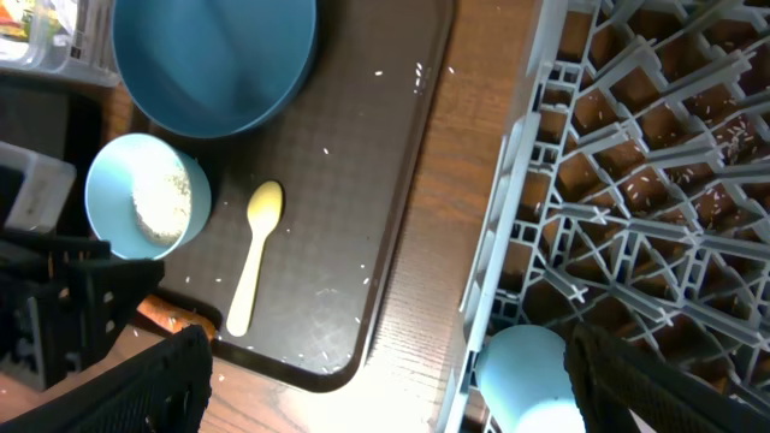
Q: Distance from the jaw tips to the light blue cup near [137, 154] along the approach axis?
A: 29.6 cm.
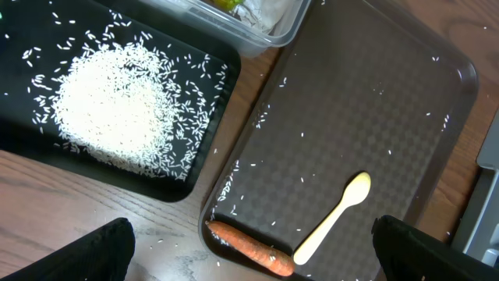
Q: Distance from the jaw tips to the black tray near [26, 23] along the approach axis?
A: 22.7 cm.
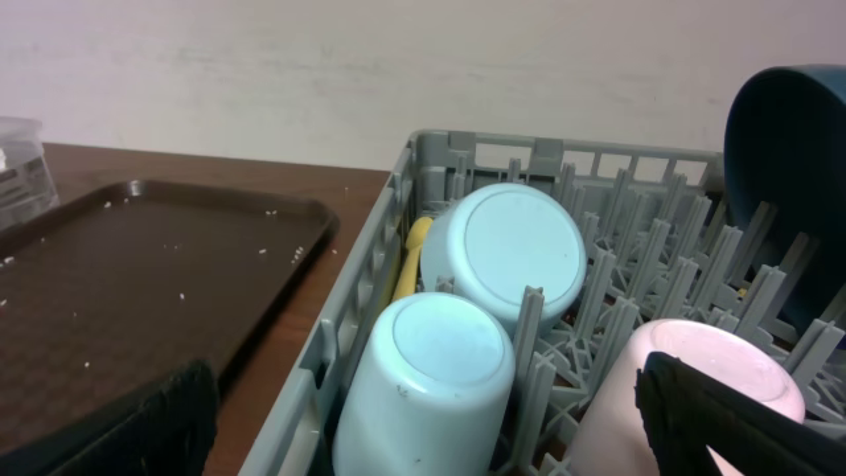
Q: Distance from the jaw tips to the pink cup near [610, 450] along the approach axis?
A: 5.1 cm.
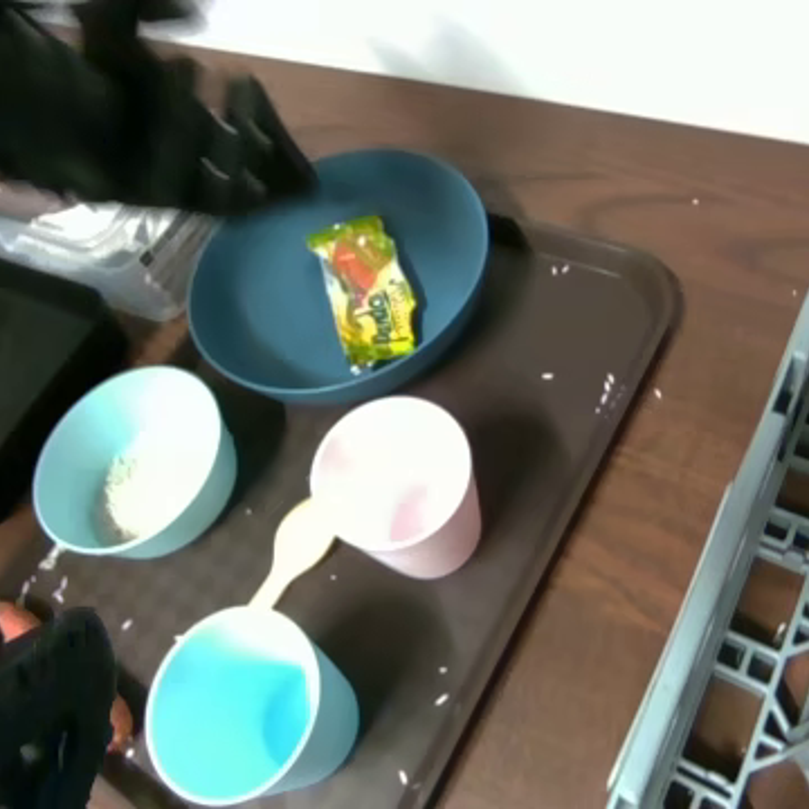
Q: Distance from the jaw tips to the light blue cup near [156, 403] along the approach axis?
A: 34.6 cm.
